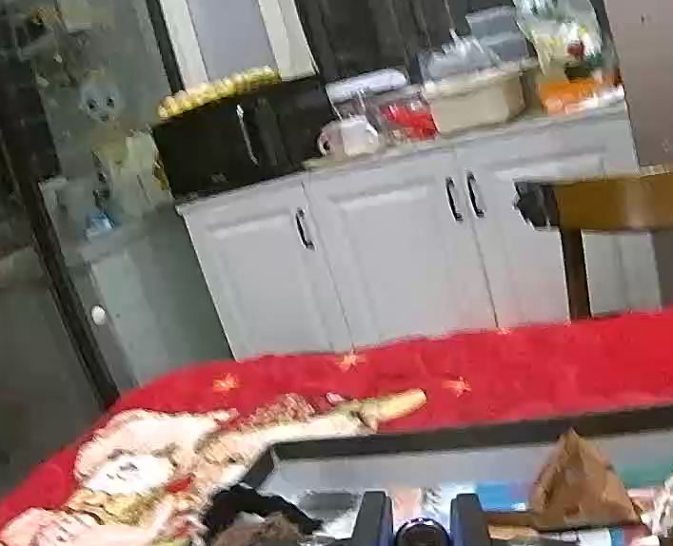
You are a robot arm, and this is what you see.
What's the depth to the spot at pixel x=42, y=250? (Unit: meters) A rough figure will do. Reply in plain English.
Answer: I'd say 1.9 meters.
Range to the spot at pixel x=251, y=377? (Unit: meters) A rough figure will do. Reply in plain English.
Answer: Somewhere near 0.7 meters.
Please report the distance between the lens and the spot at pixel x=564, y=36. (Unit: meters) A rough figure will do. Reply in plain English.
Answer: Estimated at 1.8 meters.
